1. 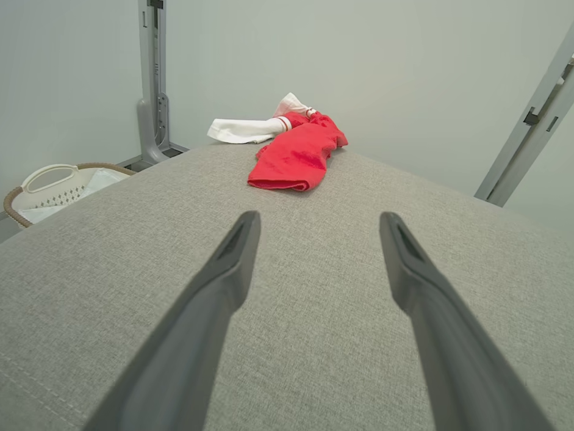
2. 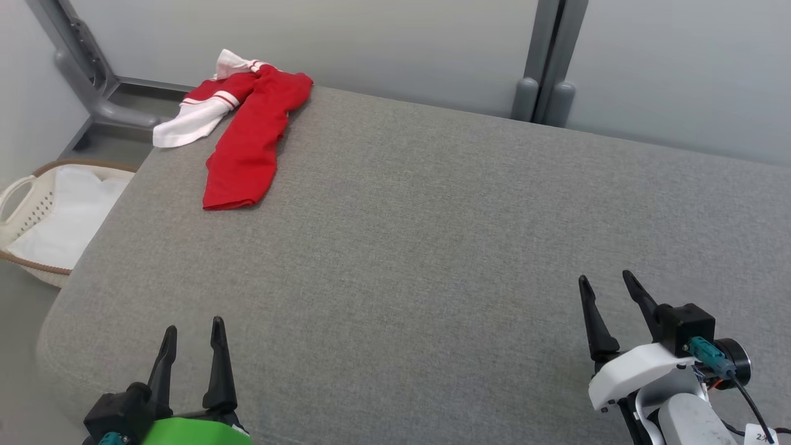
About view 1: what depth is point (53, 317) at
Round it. 21 cm
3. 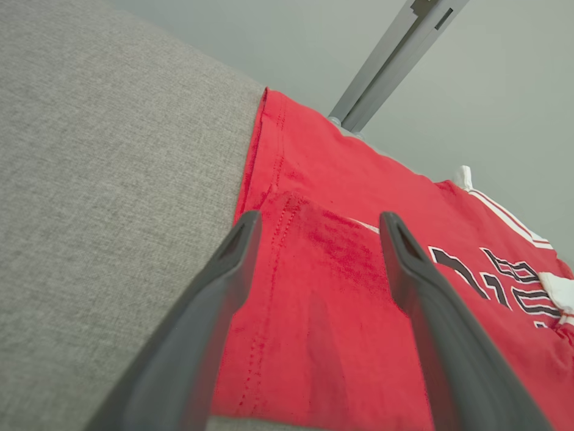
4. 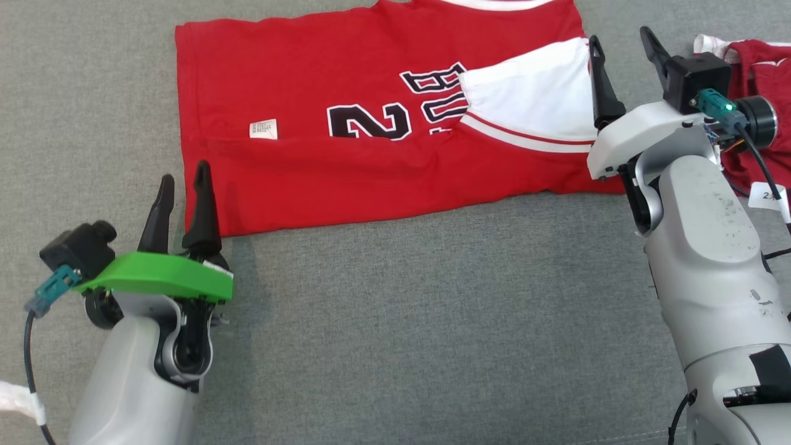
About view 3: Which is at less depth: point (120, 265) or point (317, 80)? Point (120, 265)
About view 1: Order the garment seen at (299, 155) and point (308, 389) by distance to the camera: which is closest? Point (308, 389)
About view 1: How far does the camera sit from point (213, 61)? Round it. 85 cm
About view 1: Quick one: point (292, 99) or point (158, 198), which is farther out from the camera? Point (292, 99)
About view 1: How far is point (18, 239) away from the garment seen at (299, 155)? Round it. 29 cm
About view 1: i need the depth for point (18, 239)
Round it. 26 cm
